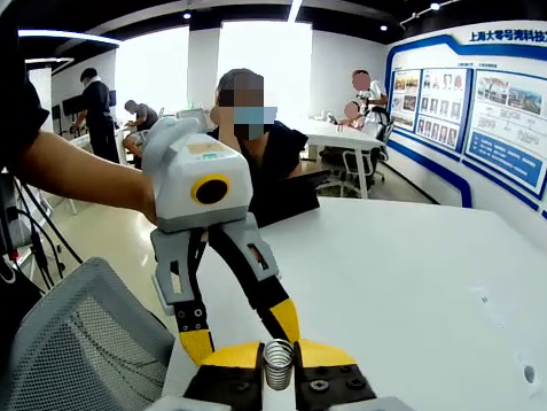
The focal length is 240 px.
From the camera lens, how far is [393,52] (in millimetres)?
3458

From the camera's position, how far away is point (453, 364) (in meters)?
0.23

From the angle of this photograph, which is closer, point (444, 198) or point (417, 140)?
point (444, 198)

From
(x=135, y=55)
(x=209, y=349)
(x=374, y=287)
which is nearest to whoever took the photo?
(x=209, y=349)

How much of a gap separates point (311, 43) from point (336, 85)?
37.29 inches

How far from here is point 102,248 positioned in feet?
5.50

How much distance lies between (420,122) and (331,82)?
1.78 meters

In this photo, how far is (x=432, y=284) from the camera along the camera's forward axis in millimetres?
400

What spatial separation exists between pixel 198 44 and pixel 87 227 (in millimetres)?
3676

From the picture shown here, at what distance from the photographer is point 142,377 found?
224mm

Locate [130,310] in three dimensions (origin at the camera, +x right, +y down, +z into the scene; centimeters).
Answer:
(-18.4, 12.8, 24.7)

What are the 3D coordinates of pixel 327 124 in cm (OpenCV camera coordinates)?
(68.8, -106.0, 297.5)

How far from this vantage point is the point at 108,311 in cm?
22.3

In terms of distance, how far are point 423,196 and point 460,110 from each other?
136.4cm

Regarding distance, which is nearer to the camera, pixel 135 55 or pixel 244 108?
pixel 244 108

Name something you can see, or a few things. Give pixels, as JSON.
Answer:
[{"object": "spring", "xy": [276, 365]}]

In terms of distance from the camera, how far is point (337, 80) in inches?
156.01

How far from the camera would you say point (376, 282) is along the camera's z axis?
0.41m
